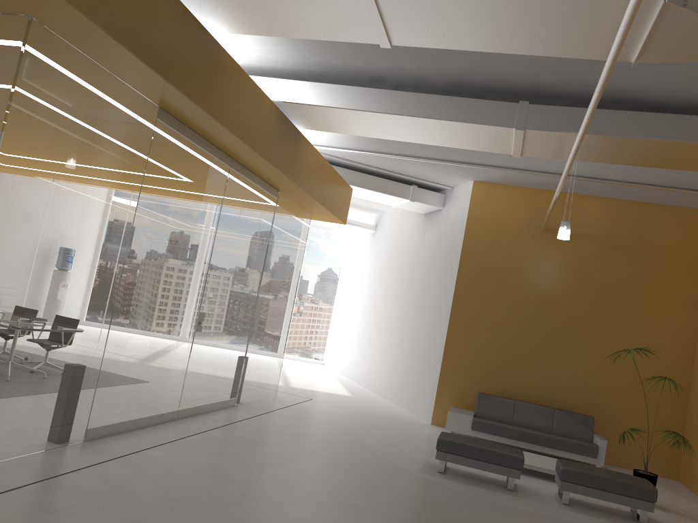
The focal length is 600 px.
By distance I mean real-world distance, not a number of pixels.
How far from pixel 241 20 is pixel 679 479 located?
372 inches

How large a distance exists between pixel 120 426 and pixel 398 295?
8272 mm

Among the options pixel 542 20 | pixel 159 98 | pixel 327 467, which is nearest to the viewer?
pixel 542 20

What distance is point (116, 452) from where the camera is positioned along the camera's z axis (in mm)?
5510

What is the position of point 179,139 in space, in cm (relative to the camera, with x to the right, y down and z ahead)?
(-179, -130, 640)

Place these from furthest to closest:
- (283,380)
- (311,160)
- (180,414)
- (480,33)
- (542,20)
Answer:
(283,380) → (311,160) → (180,414) → (480,33) → (542,20)

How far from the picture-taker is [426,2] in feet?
15.4

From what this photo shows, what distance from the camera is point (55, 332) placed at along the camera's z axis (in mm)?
5060

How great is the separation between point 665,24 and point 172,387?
19.9 feet

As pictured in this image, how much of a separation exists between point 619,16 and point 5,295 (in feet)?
16.2

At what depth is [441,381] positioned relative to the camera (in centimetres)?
1083

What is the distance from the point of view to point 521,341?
10599mm

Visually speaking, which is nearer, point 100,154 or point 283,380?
point 100,154

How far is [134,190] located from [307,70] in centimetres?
285

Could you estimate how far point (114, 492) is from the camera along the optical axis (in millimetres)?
4515

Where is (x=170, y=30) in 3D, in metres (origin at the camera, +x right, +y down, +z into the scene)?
(-1.50, -1.94, 5.09)

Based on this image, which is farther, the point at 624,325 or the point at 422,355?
the point at 422,355

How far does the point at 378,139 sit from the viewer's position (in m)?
9.75

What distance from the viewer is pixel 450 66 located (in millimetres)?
6614

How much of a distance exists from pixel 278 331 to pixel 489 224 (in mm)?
4257

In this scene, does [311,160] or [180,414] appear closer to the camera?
[180,414]

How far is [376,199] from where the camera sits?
41.3 feet

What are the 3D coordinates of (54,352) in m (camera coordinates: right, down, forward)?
(-2.48, 0.76, 5.08)
